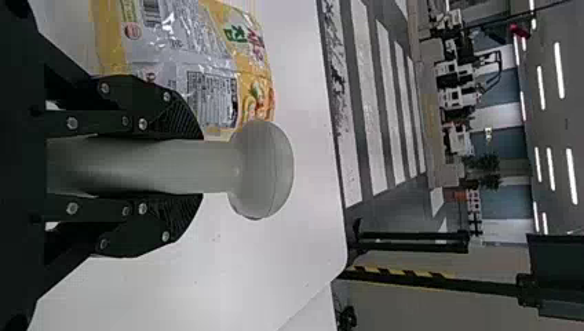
Which lies at the greater depth: the spot at pixel column 329, row 255 or the spot at pixel column 79, row 15?
a) the spot at pixel column 329, row 255 b) the spot at pixel column 79, row 15
Answer:
a) the spot at pixel column 329, row 255
Let me know the depth of the spot at pixel column 266, row 68.
a) 39.9 centimeters b) 24.4 centimeters c) 14.9 centimeters
Answer:
a) 39.9 centimeters
Please give distance of the spot at pixel column 557, row 188 from the spot at pixel column 131, row 50.
a) 2133.2 centimeters b) 1066.3 centimeters
Answer:
b) 1066.3 centimeters
In this image, which is closer: the spot at pixel column 131, row 50 or the spot at pixel column 214, row 257?
a) the spot at pixel column 214, row 257 b) the spot at pixel column 131, row 50
Answer:
b) the spot at pixel column 131, row 50
How far from the camera would you say the spot at pixel column 557, row 188 is?
a) 292.9 centimeters b) 486.0 centimeters c) 176.5 centimeters d) 806.5 centimeters
Answer:
d) 806.5 centimeters
